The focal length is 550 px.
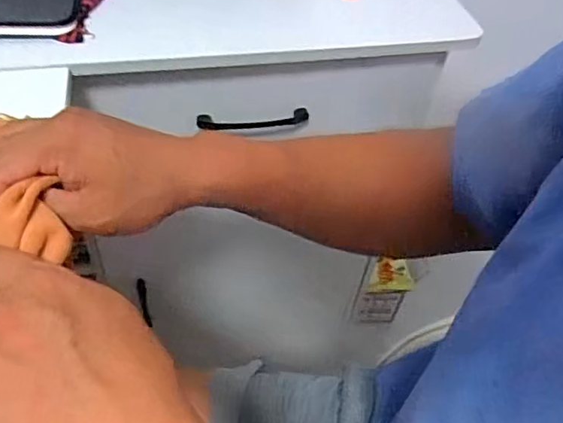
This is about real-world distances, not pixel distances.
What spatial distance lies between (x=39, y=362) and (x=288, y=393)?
0.42 m

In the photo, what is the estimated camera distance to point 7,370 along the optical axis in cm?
22.5

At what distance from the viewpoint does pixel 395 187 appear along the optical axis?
0.41m

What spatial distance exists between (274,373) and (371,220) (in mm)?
296

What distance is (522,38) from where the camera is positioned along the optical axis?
3.486ft

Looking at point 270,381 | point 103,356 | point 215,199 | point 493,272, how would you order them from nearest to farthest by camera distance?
point 103,356
point 493,272
point 215,199
point 270,381

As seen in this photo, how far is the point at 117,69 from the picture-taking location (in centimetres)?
47.6

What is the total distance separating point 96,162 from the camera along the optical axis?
31.4 cm

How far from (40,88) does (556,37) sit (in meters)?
0.96

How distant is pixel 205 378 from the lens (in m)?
0.61

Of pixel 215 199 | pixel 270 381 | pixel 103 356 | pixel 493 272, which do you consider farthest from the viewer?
pixel 270 381

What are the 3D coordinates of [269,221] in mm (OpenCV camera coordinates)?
(-10, 7, 412)

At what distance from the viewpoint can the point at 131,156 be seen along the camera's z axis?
32.3 cm

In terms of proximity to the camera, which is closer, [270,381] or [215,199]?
[215,199]

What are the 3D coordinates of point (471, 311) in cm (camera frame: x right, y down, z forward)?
(10.8, 5.7, 32.3)

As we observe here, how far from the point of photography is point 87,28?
50.4 centimetres

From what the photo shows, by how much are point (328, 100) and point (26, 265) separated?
77.2 cm

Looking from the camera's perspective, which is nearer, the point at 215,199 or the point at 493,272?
the point at 493,272

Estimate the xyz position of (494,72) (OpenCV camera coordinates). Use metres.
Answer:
(0.424, -0.279, 1.109)

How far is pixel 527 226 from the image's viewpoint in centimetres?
30.2

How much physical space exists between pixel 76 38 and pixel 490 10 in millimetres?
790

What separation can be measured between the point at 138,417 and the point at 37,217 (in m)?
0.14
